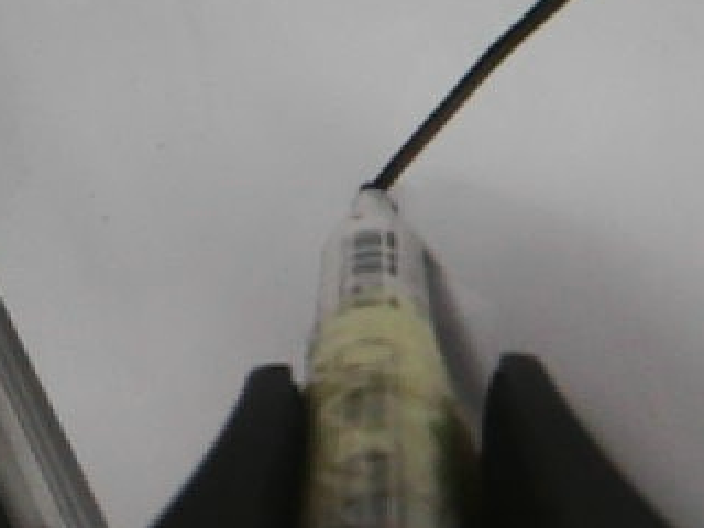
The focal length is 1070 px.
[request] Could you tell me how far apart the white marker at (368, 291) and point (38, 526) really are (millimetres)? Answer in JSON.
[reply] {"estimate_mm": 124}
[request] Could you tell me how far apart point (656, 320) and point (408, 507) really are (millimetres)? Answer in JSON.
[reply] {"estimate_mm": 69}
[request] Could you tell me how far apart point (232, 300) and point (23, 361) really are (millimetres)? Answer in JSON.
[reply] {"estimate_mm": 57}
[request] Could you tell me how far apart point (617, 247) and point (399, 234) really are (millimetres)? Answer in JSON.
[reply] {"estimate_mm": 36}
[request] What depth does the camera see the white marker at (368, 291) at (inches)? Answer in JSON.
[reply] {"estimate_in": 4.6}
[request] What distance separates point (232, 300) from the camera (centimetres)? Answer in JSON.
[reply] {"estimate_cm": 19.0}
